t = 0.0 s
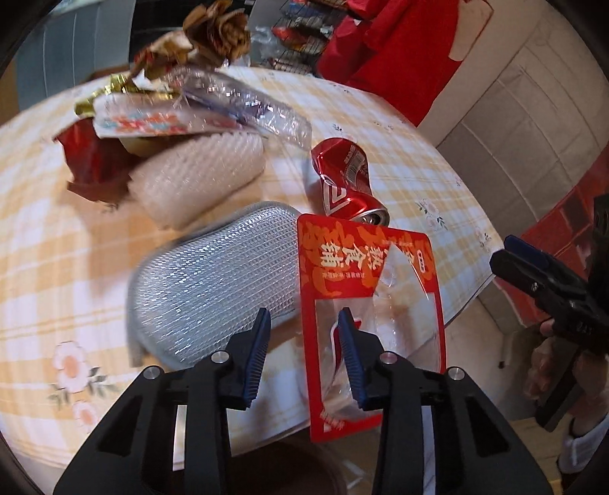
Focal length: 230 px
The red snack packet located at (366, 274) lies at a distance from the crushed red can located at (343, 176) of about 11.6 cm.
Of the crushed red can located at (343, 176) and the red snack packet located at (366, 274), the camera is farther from the crushed red can.
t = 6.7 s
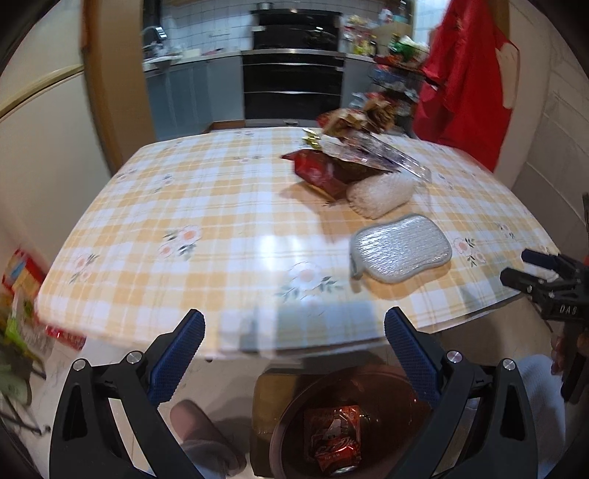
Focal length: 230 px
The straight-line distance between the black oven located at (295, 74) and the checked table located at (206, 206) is 188.6 cm.
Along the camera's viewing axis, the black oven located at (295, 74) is 156.5 cm out.
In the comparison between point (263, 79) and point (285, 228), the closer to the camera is point (285, 228).
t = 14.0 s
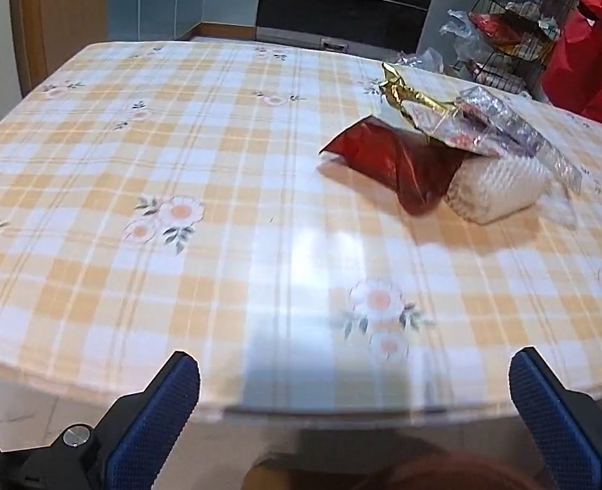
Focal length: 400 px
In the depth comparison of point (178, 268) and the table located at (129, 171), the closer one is point (178, 268).
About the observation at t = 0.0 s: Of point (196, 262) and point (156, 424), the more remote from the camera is point (196, 262).
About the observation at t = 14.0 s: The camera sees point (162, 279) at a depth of 26.8 cm.
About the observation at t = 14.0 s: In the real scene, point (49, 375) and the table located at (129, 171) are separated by 20.2 cm, point to point.
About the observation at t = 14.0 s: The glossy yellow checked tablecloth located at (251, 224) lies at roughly 31.5 cm from the camera.
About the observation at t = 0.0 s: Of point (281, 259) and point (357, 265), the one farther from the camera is point (281, 259).
